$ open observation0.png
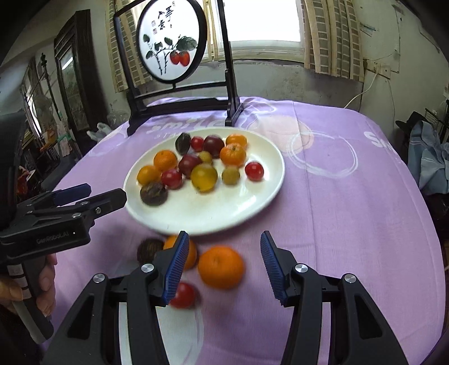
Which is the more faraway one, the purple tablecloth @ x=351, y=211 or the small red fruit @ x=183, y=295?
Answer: The purple tablecloth
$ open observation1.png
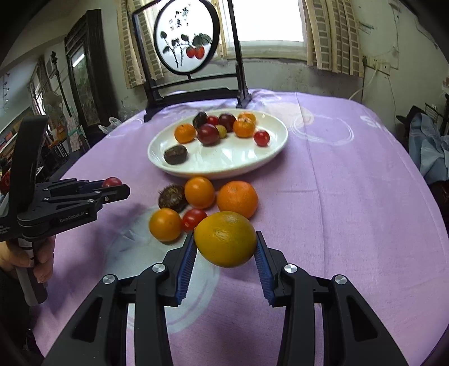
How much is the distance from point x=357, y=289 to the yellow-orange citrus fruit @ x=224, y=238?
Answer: 14.7 cm
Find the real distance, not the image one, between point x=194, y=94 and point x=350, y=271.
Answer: 60.4 cm
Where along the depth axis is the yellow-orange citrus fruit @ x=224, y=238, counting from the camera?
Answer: 9.6 cm
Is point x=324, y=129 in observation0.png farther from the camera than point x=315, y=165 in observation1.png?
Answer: Yes
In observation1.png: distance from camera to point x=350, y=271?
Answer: 12.7 cm
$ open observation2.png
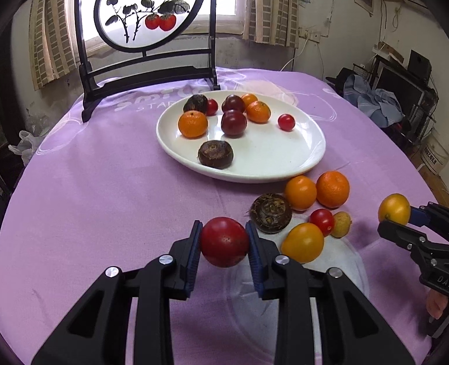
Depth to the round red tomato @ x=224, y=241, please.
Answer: 10.0 cm
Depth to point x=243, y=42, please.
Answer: 83.5 cm
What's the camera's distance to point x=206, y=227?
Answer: 10.8 cm
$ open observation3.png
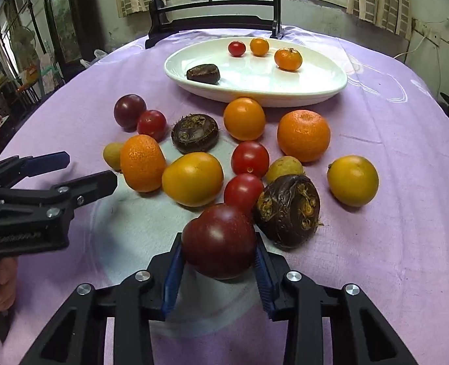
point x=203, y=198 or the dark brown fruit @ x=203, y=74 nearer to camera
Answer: Point x=203, y=198
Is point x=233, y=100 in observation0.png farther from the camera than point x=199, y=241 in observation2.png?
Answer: Yes
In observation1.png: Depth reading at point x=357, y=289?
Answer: 11.1 cm
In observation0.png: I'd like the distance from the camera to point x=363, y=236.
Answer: 16.7 cm
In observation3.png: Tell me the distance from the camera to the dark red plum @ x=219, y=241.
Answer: 9.3 cm
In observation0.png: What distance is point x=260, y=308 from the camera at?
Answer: 14.2 cm
